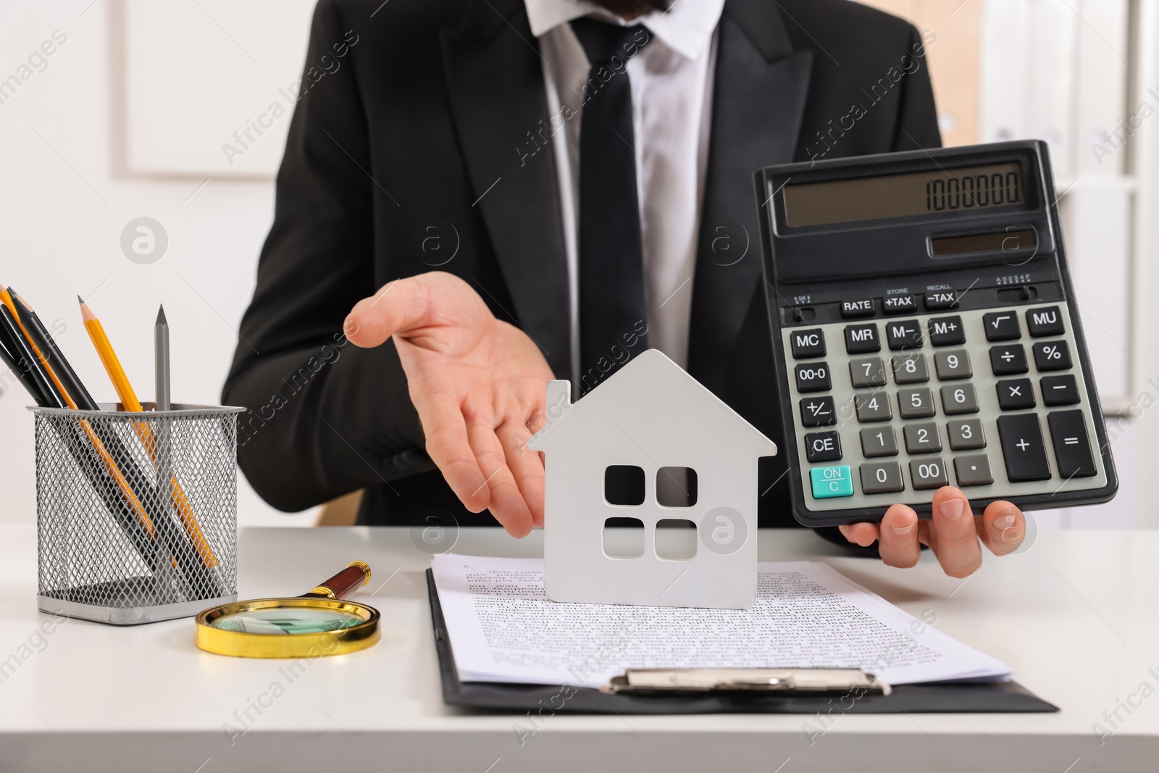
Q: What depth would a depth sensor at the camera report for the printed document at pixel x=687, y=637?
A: Around 50.4 centimetres.
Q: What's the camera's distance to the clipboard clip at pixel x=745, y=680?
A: Around 44.1 centimetres.
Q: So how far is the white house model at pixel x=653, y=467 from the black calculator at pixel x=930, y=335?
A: approx 17.7 centimetres
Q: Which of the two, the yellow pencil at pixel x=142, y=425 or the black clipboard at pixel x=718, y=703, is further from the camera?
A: Farther: the yellow pencil
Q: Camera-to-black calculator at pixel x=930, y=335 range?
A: I'd estimate 64.5 centimetres.
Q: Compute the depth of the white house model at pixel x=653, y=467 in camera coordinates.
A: Somewhere near 56.0 centimetres.
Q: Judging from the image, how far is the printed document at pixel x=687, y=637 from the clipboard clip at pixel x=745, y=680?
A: They're about 6.4 centimetres apart.
